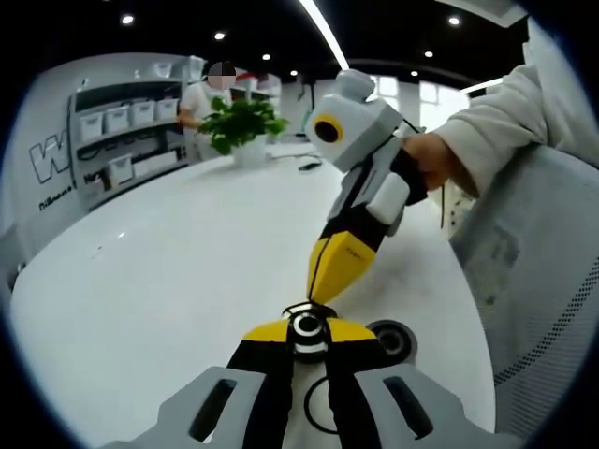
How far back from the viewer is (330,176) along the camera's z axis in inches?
21.46

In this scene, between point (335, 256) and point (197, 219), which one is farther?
point (197, 219)

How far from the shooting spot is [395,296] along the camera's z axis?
6.40 inches

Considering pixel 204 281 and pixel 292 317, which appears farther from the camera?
pixel 204 281

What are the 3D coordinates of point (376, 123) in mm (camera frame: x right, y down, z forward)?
(59, -87, 141)

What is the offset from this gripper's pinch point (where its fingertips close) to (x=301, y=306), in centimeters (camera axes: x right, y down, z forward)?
(-0.6, -0.3, 1.9)

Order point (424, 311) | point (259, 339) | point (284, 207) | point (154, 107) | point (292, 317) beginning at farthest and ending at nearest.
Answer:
point (154, 107) → point (284, 207) → point (424, 311) → point (292, 317) → point (259, 339)

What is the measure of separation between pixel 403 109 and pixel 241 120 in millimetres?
5168

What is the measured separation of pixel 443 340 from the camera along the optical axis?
112 mm

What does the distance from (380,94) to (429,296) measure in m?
5.635

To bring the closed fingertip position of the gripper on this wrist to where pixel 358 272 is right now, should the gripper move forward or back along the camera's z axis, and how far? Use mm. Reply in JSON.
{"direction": "forward", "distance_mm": 22}

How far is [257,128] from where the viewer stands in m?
0.661

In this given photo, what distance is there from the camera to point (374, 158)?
164 mm

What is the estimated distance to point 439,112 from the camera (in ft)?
12.105

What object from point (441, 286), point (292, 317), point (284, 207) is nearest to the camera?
point (292, 317)

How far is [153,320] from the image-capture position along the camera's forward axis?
13.2 cm

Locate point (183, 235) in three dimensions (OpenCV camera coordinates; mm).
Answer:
(-193, 10, 274)

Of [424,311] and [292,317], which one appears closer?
[292,317]

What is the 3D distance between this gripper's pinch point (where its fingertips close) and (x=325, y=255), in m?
0.049

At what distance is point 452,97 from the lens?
3.309 m

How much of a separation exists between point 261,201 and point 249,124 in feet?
1.434

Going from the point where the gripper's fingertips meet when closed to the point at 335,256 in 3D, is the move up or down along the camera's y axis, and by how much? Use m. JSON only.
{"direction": "up", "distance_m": 0.039}

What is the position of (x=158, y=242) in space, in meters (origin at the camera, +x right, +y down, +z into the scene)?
(-0.235, 0.022, 0.255)

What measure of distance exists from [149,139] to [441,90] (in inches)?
251.38

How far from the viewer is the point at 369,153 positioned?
0.563 feet

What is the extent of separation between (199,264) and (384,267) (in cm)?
21.1

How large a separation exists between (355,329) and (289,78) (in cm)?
583.0
